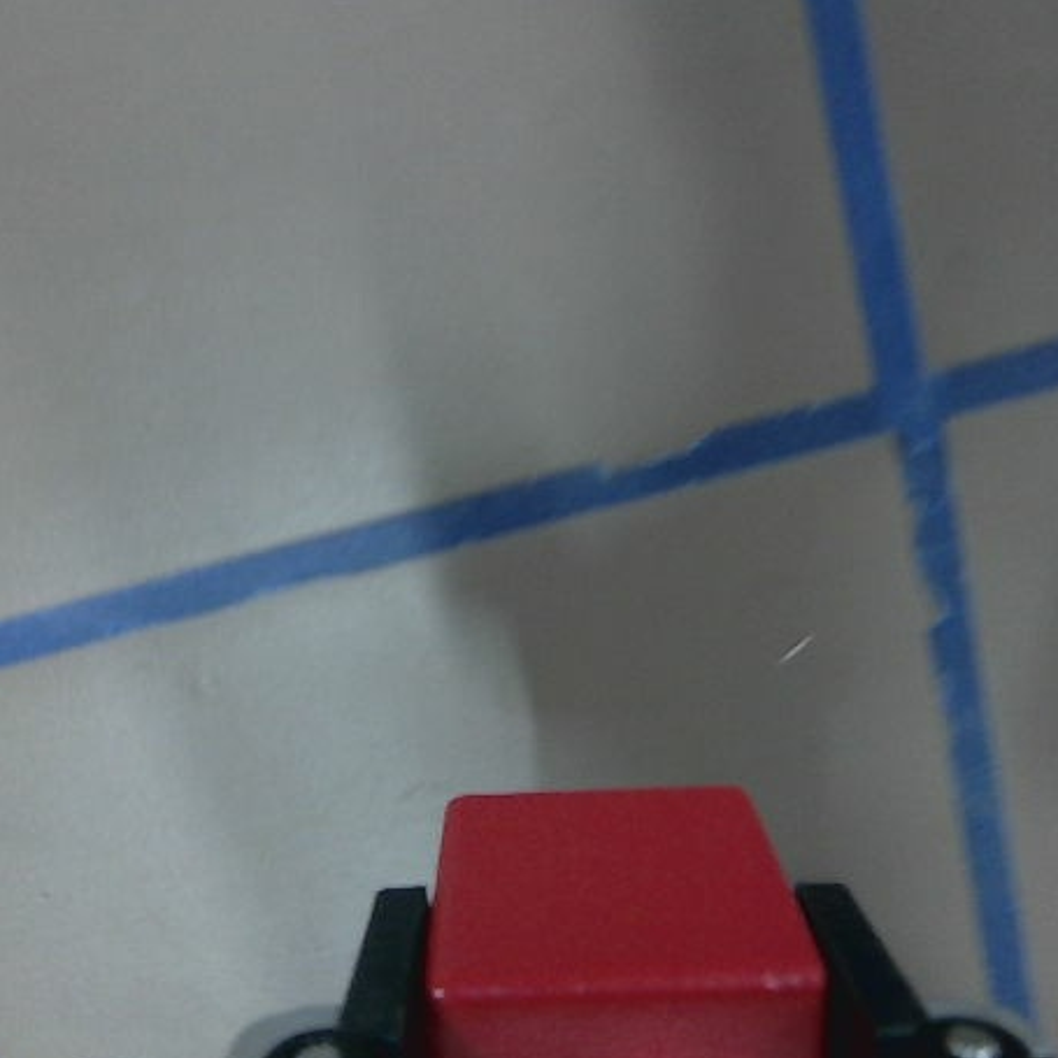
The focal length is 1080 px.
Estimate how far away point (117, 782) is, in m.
0.24
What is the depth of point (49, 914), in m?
0.25
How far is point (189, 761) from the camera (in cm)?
23.7
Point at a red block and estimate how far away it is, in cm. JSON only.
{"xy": [624, 966], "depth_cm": 13.2}
